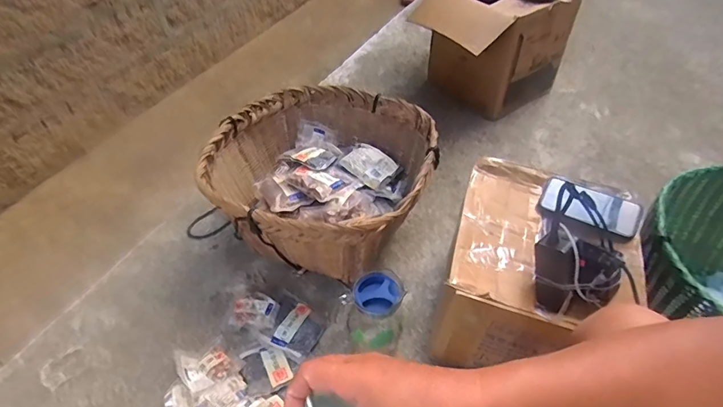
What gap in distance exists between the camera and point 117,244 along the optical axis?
1.69m

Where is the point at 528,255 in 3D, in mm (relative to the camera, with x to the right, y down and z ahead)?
(301, 93, 771)

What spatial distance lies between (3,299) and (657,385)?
78.51 inches

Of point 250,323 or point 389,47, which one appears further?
point 389,47

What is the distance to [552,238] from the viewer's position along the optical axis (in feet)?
2.23

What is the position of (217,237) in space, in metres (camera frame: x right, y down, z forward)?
(-0.387, 0.091, 1.150)

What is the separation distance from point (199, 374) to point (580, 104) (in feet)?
4.99

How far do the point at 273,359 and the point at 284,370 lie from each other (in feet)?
0.13

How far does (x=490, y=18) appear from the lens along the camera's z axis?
130.3 centimetres

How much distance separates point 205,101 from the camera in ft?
7.38

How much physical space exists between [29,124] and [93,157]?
0.29m

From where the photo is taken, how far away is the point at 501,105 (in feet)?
4.87

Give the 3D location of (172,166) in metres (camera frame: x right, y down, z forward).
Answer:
(-0.834, -0.162, 1.888)

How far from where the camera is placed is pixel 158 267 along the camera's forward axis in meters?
1.07

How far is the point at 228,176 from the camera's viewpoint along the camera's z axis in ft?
3.39

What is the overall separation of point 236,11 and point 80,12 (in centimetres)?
94.3

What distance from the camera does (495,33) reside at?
49.69 inches

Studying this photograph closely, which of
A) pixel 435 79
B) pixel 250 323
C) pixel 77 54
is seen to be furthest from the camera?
pixel 77 54

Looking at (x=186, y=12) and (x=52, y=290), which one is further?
(x=186, y=12)

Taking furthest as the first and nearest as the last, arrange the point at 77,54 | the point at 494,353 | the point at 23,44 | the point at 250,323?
the point at 77,54
the point at 23,44
the point at 250,323
the point at 494,353

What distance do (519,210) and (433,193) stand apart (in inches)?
17.89

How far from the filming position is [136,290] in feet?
3.36

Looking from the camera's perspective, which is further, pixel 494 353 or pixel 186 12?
pixel 186 12
